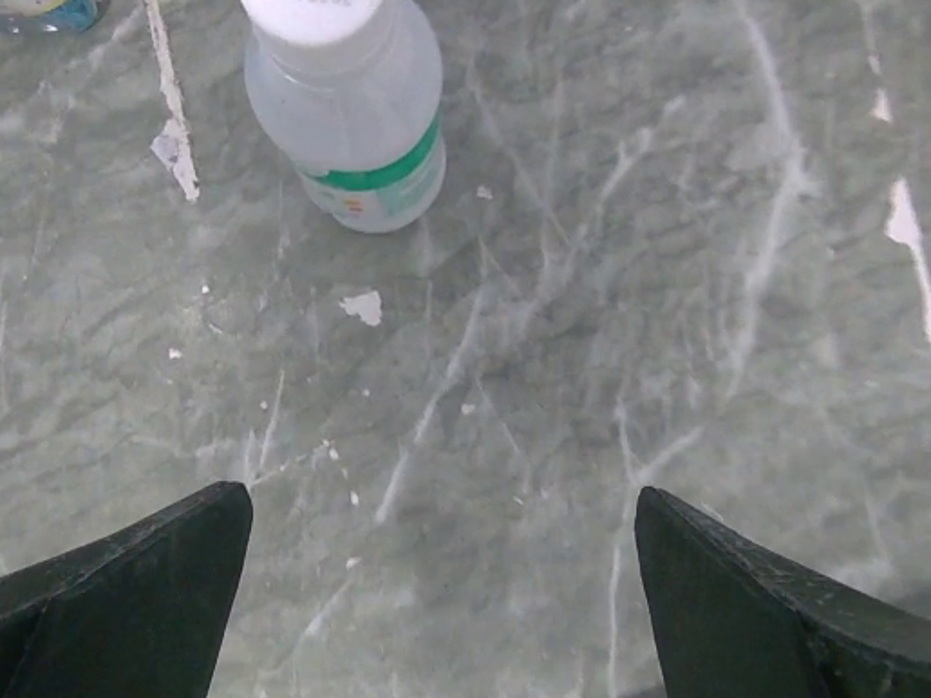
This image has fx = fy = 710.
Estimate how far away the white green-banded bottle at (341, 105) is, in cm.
16.4
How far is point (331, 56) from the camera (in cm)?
13.4
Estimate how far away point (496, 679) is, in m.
0.232
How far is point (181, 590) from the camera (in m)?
0.116
